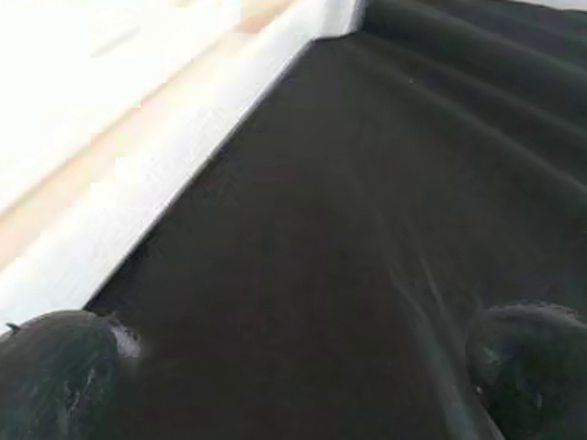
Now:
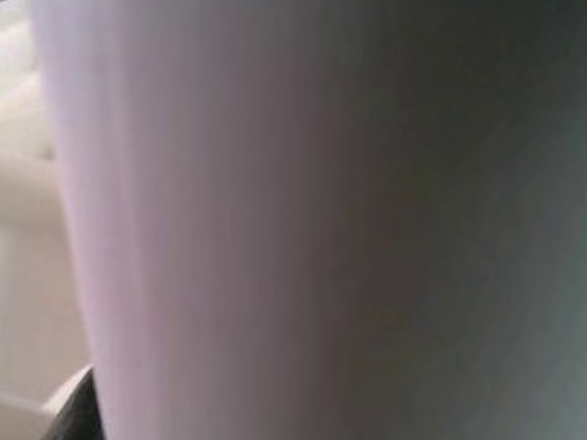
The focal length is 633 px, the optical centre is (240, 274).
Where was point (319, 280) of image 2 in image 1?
out of view
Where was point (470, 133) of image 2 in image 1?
out of view
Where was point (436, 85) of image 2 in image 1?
out of view
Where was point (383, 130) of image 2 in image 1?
out of view
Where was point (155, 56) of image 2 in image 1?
out of view
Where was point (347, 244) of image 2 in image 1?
out of view
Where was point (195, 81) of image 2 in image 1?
out of view
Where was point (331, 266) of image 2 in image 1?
out of view
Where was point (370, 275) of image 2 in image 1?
out of view
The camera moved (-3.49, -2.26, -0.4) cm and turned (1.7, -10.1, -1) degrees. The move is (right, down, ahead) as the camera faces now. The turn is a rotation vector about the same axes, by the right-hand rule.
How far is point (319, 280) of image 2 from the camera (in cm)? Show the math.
Same point in image 1: out of view, so can't triangulate
Depth ≈ 4.8 cm
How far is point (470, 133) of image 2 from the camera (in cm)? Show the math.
Same point in image 1: out of view, so can't triangulate
Depth ≈ 4.2 cm
